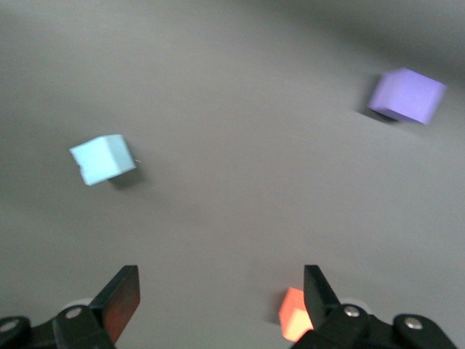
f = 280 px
7 in of clearance, enough for the blue block at pixel (102, 159)?
Answer:
Yes.
Farther one, the orange block at pixel (295, 314) or the purple block at pixel (407, 95)?
Answer:
orange block
How far into the scene is the blue block at pixel (102, 159), counting from the camera in inches? Digits only.
Answer:
17.0
